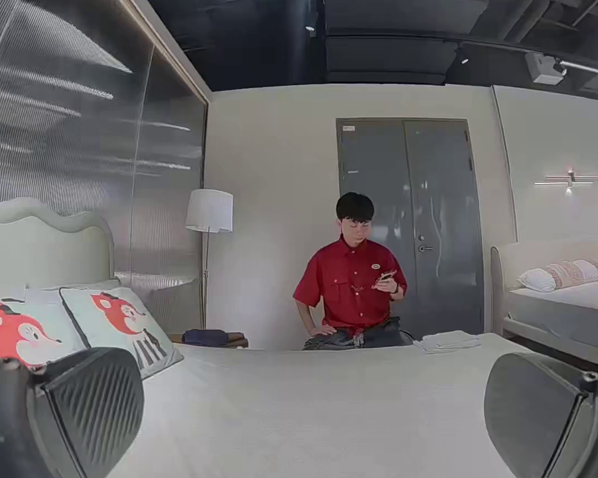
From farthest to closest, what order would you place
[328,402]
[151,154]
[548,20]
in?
[548,20] > [151,154] > [328,402]

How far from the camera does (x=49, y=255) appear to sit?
1.084 meters

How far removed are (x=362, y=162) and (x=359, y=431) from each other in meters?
2.705

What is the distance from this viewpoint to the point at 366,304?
1634mm

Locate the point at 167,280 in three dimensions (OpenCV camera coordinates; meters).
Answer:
(-1.008, 0.333, 2.299)

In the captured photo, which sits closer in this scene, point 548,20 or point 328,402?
point 328,402

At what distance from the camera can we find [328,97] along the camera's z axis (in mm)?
3104

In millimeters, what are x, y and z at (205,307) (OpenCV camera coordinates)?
(-907, 671, 2956)

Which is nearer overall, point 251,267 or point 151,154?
point 151,154

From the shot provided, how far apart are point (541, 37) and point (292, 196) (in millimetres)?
3916

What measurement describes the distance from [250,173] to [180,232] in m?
0.960

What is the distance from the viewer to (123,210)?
1780 millimetres

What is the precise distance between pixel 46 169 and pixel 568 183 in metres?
4.578

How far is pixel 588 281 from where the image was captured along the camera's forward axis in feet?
6.925

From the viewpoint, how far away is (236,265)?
301.2 cm

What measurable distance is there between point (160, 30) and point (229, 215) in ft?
5.276

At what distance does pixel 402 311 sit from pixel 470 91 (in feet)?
8.308

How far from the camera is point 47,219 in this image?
109.5 cm

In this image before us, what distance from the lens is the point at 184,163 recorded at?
8.840 ft

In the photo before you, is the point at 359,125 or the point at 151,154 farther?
the point at 359,125

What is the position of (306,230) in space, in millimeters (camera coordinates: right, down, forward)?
(68, -78, 3012)

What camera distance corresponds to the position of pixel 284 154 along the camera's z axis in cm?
309.6

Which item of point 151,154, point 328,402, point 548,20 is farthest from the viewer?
point 548,20
